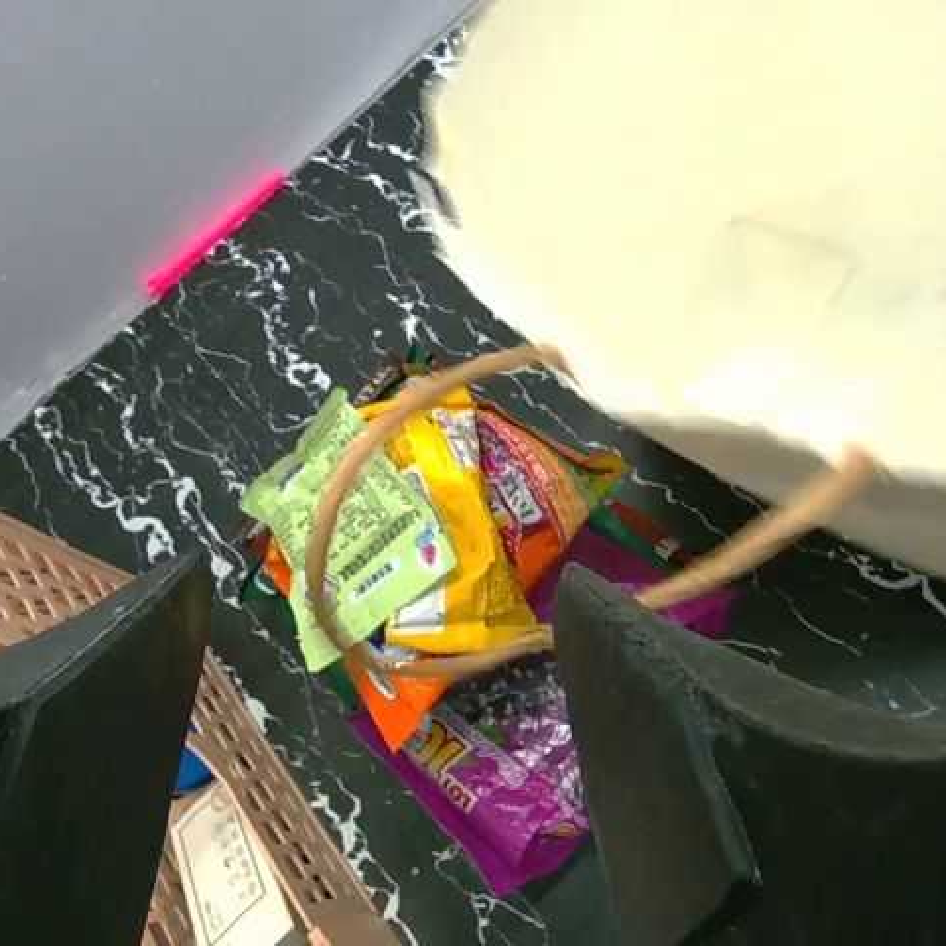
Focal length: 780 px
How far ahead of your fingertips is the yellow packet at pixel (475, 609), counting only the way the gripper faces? About 9 centimetres.
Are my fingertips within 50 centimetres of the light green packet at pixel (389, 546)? yep
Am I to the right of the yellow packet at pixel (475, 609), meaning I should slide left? nope
